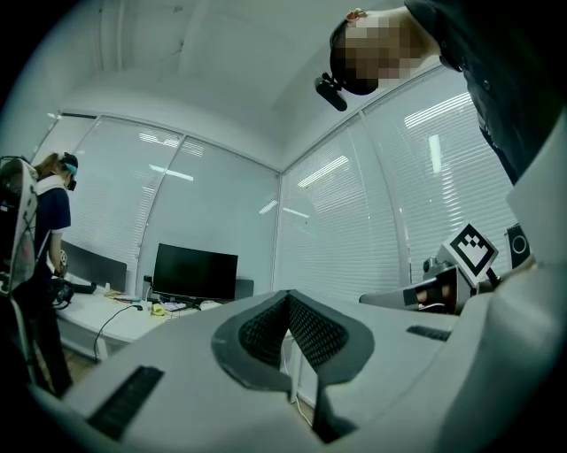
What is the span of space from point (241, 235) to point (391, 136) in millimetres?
1563

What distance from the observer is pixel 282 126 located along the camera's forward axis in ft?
7.396

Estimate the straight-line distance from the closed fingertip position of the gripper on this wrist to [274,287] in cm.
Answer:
143.3

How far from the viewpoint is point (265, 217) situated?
1.591 metres

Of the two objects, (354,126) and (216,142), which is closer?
(354,126)

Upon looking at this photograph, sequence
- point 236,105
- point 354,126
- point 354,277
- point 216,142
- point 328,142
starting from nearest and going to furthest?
point 354,277 < point 354,126 < point 328,142 < point 216,142 < point 236,105

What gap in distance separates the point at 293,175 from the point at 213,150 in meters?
1.048

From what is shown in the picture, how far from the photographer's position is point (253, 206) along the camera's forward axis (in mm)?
1538

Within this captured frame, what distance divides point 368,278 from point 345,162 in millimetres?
913

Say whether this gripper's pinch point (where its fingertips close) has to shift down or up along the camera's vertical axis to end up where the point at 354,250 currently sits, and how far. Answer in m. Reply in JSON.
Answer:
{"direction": "down", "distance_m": 0.105}

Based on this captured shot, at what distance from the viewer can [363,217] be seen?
2.604 ft

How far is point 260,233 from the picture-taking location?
150.6cm

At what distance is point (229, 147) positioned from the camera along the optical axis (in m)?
1.493

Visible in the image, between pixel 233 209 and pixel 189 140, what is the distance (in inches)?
41.07

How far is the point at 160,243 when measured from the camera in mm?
797

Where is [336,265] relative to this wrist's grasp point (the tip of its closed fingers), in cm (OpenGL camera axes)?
(34.6, -22.2, -76.3)

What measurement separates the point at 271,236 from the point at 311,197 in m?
0.653

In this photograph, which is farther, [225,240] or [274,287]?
[274,287]

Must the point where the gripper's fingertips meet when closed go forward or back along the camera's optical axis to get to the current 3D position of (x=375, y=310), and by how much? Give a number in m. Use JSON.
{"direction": "back", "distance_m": 0.046}

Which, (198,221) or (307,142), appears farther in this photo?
(307,142)

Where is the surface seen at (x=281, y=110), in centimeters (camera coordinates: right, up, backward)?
(-7.8, 246.9, -231.3)

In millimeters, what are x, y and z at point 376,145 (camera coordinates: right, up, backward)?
(668, 588, -773)

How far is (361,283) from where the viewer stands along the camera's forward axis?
0.695 metres

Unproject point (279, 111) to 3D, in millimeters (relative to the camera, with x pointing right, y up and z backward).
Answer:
(-116, 2439, -2336)

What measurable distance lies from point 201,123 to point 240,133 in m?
0.562

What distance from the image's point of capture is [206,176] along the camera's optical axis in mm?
1286

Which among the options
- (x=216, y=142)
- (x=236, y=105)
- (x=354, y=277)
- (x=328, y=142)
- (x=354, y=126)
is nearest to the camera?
(x=354, y=277)
